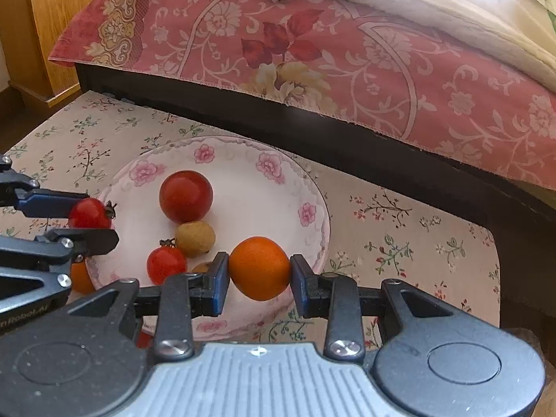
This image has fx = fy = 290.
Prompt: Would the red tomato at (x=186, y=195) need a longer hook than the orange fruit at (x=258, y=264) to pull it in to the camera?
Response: yes

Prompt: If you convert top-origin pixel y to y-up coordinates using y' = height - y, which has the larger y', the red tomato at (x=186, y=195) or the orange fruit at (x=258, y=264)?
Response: the red tomato

